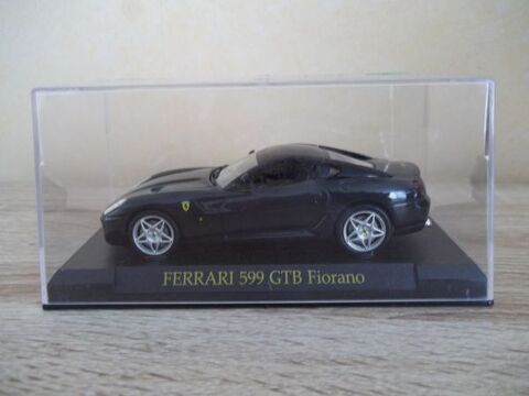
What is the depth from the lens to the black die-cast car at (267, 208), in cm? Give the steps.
Opposite edges: (101, 214), (429, 212)
Actual span across the line of sight ≈ 11.1 cm
Span in pixels = sqrt((429 - 101)^2 + (214 - 212)^2) = 328 px
Focal length ≈ 490 px
Distance = focal length * actual span / span in pixels = 490 * 11.1 / 328 = 16.6 cm
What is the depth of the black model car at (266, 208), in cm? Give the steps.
Opposite edges: (105, 210), (431, 204)
Actual span across the line of sight ≈ 11.0 cm
Span in pixels = sqrt((431 - 105)^2 + (210 - 204)^2) = 326 px
Distance = focal length * actual span / span in pixels = 490 * 11.0 / 326 = 16.5 cm
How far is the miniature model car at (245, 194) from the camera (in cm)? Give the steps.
Opposite edges: (106, 208), (431, 204)
Actual span across the line of sight ≈ 11.0 cm
Span in pixels = sqrt((431 - 106)^2 + (208 - 204)^2) = 325 px
Distance = focal length * actual span / span in pixels = 490 * 11.0 / 325 = 16.6 cm
